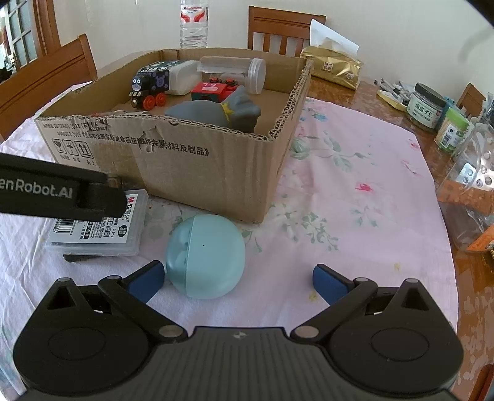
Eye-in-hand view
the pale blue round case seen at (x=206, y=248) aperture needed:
0.049 m
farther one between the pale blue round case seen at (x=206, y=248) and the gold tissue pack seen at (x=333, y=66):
The gold tissue pack
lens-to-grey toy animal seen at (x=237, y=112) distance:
0.173 m
